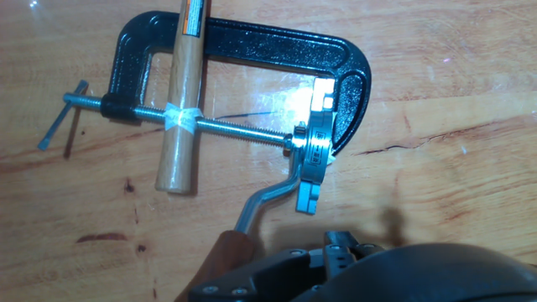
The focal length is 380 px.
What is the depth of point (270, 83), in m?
0.45
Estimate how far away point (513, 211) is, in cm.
43.0
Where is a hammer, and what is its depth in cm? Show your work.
Pixel: (172, 183)
Opposite edges: (169, 94), (199, 98)
Apparent span = sqrt((199 - 169)^2 + (98 - 94)^2) = 30 px
True span ≈ 3.2 cm
Depth = focal length * true span / apparent span = 380 * 3.2 / 30 = 40.5 cm
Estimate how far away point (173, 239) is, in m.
0.45
